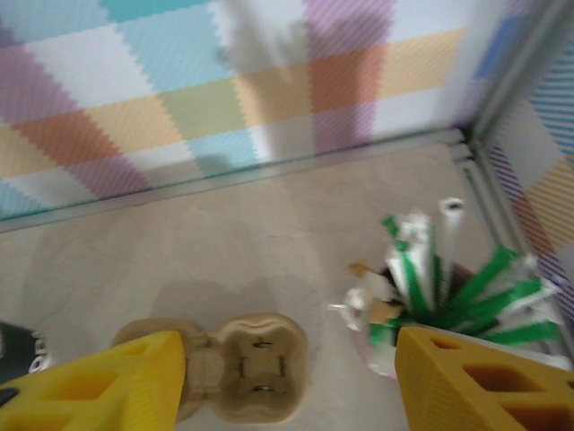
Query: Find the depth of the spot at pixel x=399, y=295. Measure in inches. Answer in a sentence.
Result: From the look of it, the spot at pixel x=399, y=295 is 11.5 in from the camera.
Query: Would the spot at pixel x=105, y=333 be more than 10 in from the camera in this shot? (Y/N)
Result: Y.
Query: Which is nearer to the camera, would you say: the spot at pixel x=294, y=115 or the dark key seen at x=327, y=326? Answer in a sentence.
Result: I can't answer that: there isn't a dark key in the photo.
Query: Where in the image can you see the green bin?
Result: This image doesn't seem to have a green bin in it.
